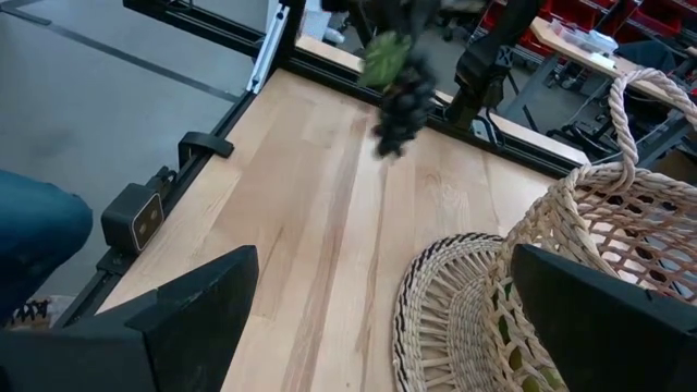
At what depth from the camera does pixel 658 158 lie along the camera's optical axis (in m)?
2.77

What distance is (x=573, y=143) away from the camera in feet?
9.93

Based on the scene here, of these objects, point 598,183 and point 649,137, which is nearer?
point 598,183

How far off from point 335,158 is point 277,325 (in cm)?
26.4

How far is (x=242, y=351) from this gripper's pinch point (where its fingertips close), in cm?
24.0

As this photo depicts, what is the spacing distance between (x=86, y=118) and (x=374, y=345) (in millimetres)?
1641

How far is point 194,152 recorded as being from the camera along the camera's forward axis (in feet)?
1.41

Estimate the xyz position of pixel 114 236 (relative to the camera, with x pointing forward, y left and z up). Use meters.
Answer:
(0.295, 0.199, -0.033)

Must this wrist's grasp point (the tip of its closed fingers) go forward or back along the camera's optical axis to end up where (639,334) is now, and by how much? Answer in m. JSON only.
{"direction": "back", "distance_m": 0.044}

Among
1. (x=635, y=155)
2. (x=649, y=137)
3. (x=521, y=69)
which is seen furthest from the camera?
(x=521, y=69)

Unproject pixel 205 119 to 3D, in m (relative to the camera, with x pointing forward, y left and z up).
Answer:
(1.684, 0.695, 0.378)

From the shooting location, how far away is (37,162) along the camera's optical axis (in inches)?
48.76

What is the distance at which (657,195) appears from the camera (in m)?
0.34

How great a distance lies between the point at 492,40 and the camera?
0.58 m

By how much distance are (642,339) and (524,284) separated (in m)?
0.04

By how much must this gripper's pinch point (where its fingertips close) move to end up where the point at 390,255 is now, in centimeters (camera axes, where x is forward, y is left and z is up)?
(31.6, -3.8, -5.0)

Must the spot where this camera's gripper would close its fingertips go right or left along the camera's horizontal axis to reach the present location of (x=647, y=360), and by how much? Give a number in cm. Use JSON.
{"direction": "right", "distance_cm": 4.3}

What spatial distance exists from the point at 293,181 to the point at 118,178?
116.6 centimetres

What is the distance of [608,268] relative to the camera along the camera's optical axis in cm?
22.0

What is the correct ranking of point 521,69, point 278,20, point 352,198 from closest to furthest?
1. point 352,198
2. point 278,20
3. point 521,69

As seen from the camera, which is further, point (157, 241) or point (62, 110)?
point (62, 110)

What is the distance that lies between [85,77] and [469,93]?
1761 millimetres

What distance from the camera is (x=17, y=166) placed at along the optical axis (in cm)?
120.4

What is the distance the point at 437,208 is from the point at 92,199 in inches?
48.69

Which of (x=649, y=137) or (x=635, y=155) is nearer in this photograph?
(x=635, y=155)

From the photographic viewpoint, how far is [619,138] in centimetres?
32.6

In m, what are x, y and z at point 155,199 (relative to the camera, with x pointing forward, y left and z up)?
(0.313, 0.174, -0.002)
